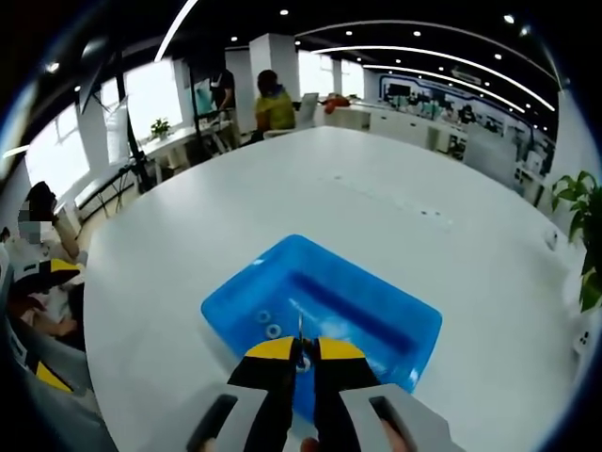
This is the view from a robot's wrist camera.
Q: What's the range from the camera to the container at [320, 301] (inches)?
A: 7.9 inches
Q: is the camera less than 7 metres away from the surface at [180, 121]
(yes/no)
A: yes
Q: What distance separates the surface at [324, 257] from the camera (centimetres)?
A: 18.7 centimetres
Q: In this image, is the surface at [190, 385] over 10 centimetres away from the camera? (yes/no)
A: yes
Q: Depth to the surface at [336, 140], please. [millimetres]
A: 693 millimetres
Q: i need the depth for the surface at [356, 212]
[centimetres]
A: 32.6 centimetres
